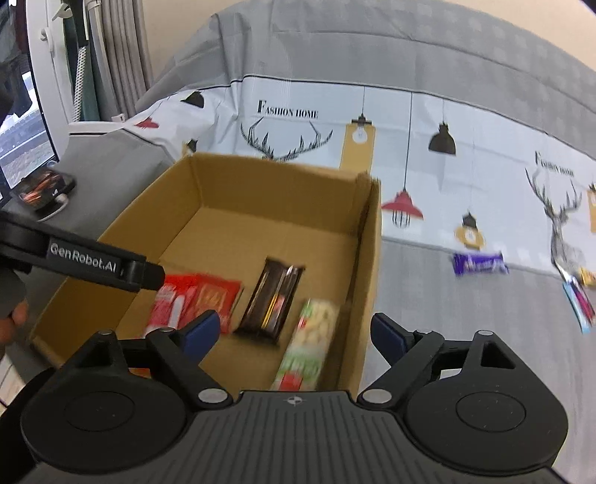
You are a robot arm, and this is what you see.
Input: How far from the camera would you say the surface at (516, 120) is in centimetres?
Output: 40.2
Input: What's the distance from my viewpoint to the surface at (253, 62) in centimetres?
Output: 50.2
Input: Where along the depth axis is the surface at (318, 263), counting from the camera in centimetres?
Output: 36.9
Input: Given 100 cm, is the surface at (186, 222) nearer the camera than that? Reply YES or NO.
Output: YES
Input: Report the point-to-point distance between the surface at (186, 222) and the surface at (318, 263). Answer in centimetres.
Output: 21.7
